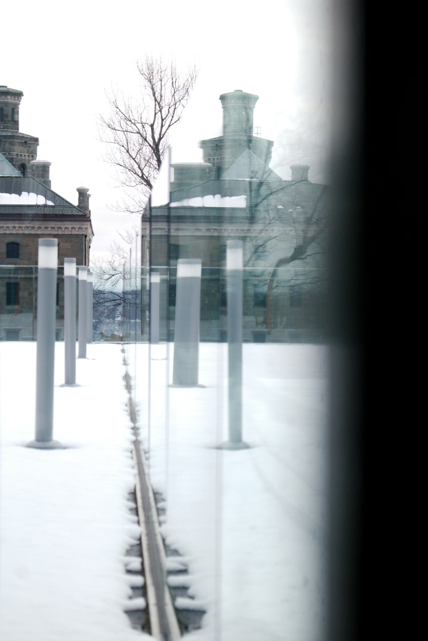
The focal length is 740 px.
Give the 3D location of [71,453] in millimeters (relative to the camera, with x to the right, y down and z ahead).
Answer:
(-866, 806, 4461)

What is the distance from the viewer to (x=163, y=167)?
8.36ft

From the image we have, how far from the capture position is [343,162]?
2.08ft

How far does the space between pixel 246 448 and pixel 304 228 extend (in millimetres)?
362

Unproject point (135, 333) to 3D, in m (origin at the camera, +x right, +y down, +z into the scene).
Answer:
(-0.75, 0.13, 7.01)

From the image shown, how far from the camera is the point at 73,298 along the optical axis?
683 centimetres

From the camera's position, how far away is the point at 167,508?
229 centimetres

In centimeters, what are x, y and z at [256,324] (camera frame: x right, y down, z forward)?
(6, 1, 100)

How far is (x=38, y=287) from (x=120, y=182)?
13.5 m

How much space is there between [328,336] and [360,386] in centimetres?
10

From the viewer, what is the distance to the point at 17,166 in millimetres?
43594

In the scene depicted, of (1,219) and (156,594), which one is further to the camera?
(1,219)

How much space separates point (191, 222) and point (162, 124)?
15832 millimetres

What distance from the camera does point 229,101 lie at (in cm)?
121

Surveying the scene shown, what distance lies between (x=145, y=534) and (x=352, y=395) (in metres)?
2.47

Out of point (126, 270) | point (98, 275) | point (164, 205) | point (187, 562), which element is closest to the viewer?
point (187, 562)

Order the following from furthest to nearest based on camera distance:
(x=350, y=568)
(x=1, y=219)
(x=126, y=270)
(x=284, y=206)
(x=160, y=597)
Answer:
(x=1, y=219), (x=126, y=270), (x=160, y=597), (x=284, y=206), (x=350, y=568)

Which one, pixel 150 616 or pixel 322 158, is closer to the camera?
pixel 322 158

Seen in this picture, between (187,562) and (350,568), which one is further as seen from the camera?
(187,562)

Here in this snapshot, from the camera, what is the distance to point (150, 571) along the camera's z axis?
2.48 meters

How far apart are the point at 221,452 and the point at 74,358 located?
634 centimetres

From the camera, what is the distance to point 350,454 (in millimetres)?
596

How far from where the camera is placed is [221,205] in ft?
4.21
